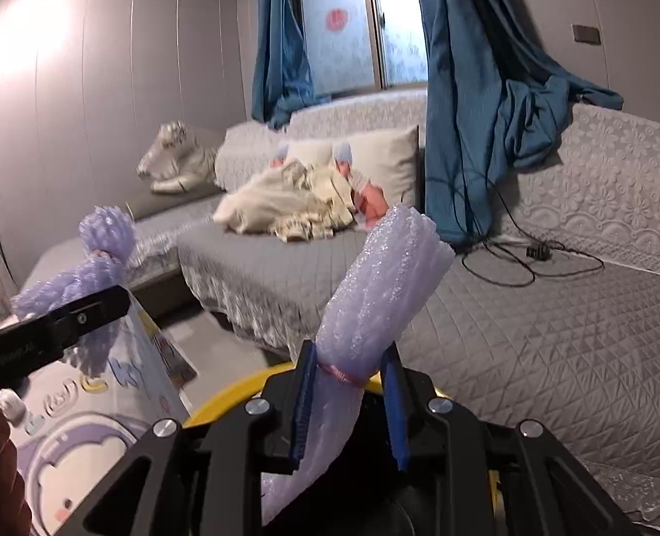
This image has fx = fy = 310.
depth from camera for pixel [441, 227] 85.5 centimetres
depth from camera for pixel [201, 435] 7.2 centimetres
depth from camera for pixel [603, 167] 58.0 centimetres
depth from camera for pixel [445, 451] 5.9 centimetres
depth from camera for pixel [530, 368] 36.5 centimetres
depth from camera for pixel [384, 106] 113.8 centimetres
